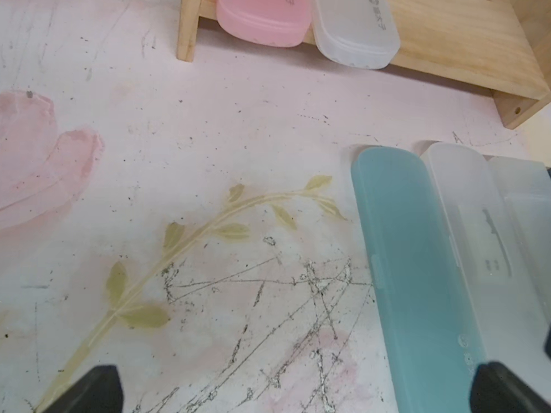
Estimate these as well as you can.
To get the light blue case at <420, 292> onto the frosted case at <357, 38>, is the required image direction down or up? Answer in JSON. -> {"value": "up"}
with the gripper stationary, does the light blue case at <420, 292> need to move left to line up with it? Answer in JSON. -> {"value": true}
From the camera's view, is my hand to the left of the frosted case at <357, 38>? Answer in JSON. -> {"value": true}
